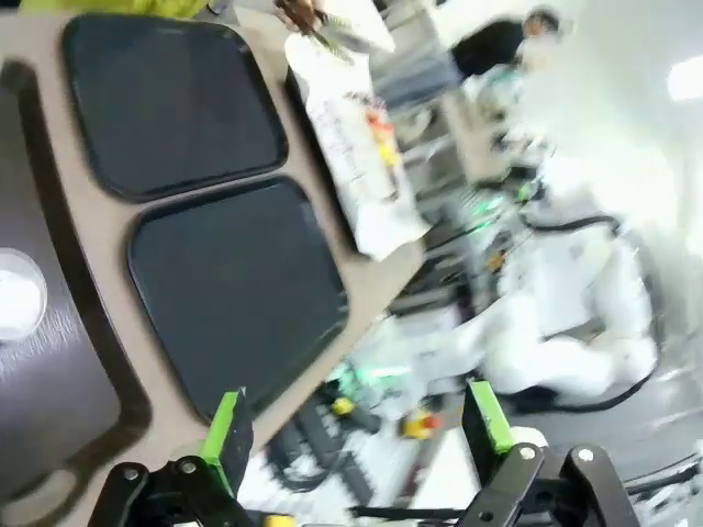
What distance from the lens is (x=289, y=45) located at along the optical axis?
560 mm

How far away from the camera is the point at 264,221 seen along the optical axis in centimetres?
53.7

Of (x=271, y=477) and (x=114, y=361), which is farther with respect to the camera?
(x=271, y=477)

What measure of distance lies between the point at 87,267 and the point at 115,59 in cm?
26.2

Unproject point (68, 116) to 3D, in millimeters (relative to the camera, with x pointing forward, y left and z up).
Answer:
(299, 293, 168)

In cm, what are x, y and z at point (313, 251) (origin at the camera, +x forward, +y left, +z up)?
(62.2, 7.2, 5.0)

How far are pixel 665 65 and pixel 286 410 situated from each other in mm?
3481

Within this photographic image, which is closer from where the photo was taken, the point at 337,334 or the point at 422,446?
the point at 337,334

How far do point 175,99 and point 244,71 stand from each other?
174 mm

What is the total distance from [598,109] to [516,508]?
11.595 ft

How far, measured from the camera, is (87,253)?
308 mm

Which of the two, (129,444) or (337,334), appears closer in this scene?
(129,444)

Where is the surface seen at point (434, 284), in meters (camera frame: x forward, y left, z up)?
(2.555, -0.491, -0.009)

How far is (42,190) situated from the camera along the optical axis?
0.876 ft

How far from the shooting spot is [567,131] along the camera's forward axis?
2.85 metres

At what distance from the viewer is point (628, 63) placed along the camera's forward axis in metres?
2.29

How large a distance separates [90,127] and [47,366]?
0.785 feet

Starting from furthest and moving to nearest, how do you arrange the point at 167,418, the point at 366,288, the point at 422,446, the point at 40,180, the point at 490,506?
the point at 422,446 > the point at 366,288 > the point at 167,418 > the point at 40,180 > the point at 490,506

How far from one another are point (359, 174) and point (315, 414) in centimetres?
47.1

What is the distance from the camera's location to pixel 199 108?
0.46 meters

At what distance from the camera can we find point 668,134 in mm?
2288

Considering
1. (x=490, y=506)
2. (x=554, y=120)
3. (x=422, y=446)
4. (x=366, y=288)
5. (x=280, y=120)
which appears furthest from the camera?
(x=554, y=120)

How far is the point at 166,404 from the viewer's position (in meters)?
0.35
